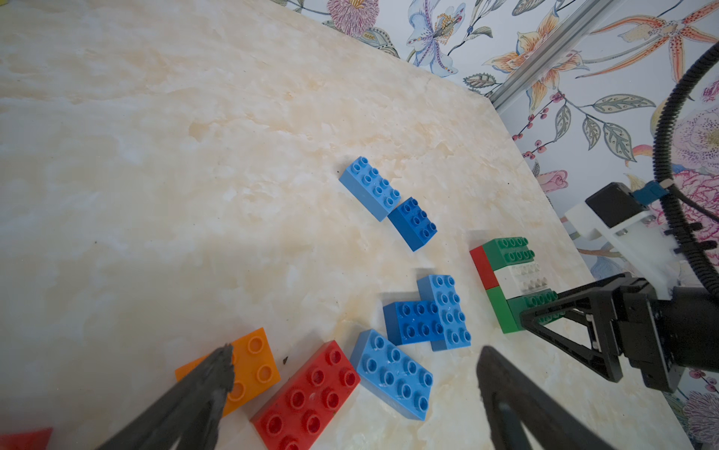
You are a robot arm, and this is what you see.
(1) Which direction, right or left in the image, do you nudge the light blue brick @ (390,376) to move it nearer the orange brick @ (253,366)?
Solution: Left.
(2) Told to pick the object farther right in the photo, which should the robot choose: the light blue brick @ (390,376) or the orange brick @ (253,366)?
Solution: The light blue brick.
